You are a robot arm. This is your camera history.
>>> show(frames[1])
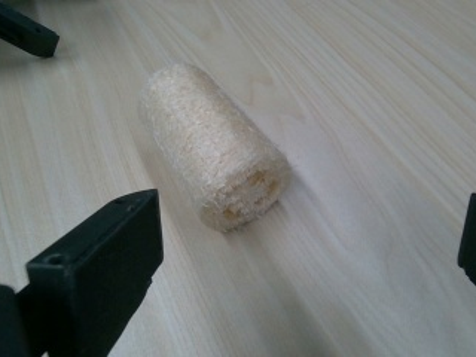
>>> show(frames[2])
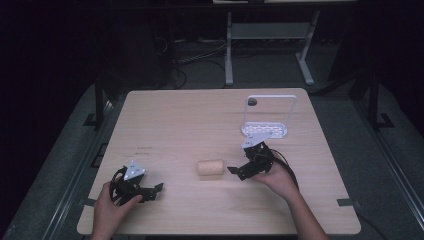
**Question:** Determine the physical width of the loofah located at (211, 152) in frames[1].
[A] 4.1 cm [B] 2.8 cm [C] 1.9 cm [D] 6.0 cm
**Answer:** A

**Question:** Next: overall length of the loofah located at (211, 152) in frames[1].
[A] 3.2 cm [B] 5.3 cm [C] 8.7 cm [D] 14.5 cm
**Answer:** C

